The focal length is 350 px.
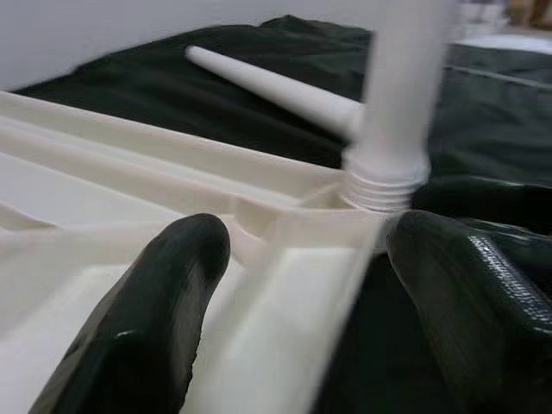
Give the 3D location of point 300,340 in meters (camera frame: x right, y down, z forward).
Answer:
(0.010, 0.059, 0.152)

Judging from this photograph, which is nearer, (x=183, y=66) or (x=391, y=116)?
(x=391, y=116)

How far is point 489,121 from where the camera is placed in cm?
35.1

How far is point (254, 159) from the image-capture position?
25.0 cm

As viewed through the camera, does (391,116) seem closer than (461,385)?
No

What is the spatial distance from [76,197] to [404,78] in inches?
8.81

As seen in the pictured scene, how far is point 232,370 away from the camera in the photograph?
0.145 m

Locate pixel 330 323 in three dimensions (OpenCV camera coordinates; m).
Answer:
(0.023, 0.053, 0.156)

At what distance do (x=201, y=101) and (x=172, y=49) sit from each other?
0.184m

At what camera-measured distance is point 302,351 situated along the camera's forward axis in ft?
0.485

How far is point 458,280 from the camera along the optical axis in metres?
0.068

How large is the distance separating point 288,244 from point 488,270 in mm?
141

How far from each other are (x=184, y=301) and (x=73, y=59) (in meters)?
0.491

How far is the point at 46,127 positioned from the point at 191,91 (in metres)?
0.151

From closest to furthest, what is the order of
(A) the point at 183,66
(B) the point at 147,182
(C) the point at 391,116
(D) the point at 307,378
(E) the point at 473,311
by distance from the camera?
(E) the point at 473,311 → (D) the point at 307,378 → (C) the point at 391,116 → (B) the point at 147,182 → (A) the point at 183,66

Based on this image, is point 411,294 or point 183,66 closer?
point 411,294

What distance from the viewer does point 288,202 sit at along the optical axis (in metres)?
0.234

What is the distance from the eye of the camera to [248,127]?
13.29 inches

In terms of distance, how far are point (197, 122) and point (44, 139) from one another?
132 millimetres

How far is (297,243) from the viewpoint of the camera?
7.90 inches

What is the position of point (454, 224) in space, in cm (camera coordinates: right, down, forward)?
(3.9, 0.4, 7.7)

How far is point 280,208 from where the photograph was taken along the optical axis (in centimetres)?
21.7

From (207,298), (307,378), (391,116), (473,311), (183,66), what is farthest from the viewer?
(183,66)
